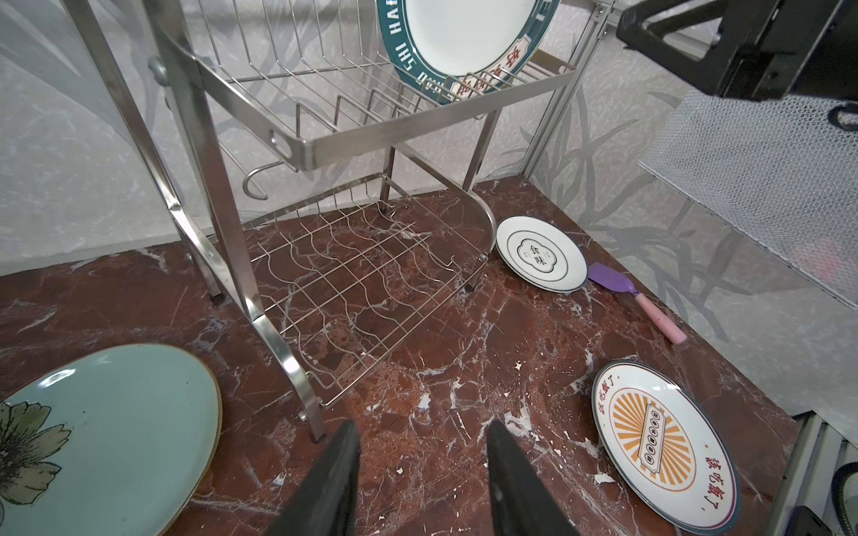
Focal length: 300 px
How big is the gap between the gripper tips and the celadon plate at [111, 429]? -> 384 millimetres.
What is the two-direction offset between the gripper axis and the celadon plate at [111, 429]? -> 309 millimetres to the left, 179 millimetres down.
